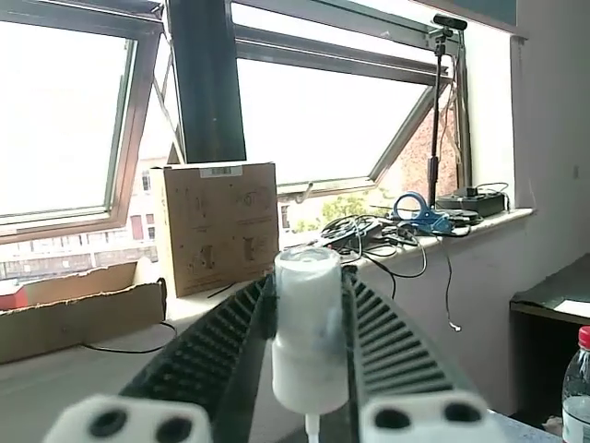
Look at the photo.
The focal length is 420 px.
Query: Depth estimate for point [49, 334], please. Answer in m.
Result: 0.4 metres
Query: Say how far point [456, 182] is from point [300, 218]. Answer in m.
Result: 0.5 metres
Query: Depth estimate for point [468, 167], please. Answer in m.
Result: 1.2 metres
